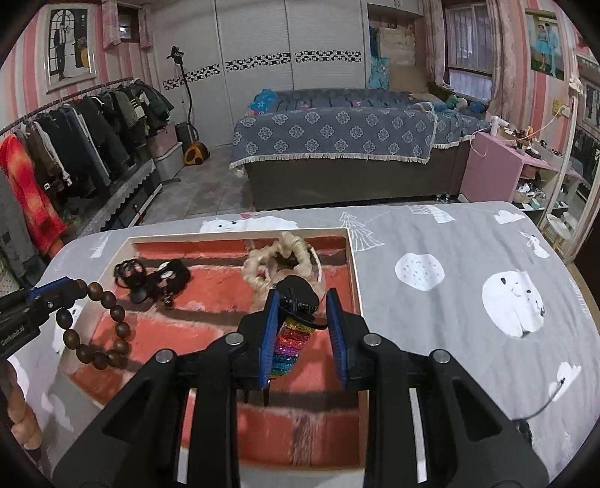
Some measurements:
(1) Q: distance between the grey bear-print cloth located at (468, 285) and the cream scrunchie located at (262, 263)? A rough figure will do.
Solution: 231 mm
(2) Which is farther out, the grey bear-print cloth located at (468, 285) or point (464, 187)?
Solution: point (464, 187)
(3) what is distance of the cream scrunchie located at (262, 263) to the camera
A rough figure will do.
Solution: 224 mm
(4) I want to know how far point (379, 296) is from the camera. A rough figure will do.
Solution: 223 mm
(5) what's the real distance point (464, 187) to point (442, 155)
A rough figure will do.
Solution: 373 mm
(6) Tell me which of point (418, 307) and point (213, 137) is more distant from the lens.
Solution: point (213, 137)
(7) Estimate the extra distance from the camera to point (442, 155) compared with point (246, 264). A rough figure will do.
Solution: 1141 mm
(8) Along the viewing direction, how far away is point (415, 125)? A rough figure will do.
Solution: 1219 mm
